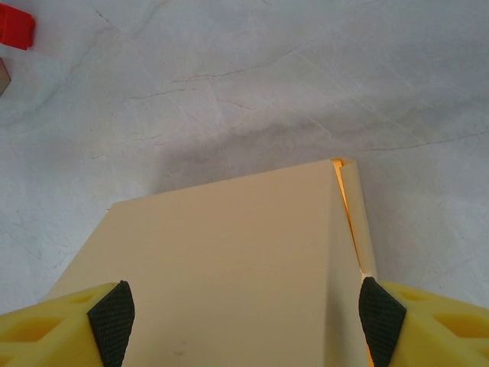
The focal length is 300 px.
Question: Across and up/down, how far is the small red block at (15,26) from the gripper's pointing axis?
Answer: It's 20 centimeters to the left and 8 centimeters up in the gripper's frame.

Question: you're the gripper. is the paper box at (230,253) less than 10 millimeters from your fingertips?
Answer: No.

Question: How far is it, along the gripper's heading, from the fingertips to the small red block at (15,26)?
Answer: Close to 23 centimeters.

